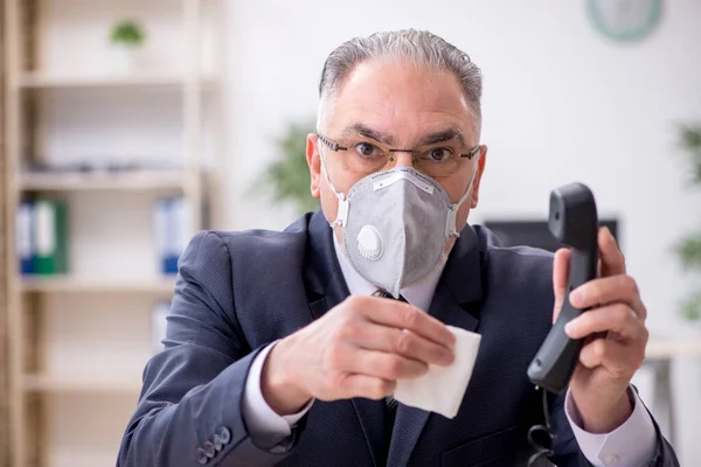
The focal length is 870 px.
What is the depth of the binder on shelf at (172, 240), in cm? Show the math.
Edges: (168, 197), (174, 274)
Physical size ~ 36.1 cm
Size in pixels = sqrt((174 - 168)**2 + (274 - 197)**2) = 77 px
Depth = focal length * physical size / size in pixels = 870 * 36.1 / 77 = 407.9 cm
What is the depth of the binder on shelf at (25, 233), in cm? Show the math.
Edges: (23, 201), (26, 274)
Physical size ~ 34.7 cm
Size in pixels = sqrt((26 - 23)**2 + (274 - 201)**2) = 73 px
Depth = focal length * physical size / size in pixels = 870 * 34.7 / 73 = 413.5 cm
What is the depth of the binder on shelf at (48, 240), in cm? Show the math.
Edges: (50, 199), (50, 274)
Physical size ~ 35.8 cm
Size in pixels = 274 - 199 = 75 px
Depth = focal length * physical size / size in pixels = 870 * 35.8 / 75 = 415.3 cm
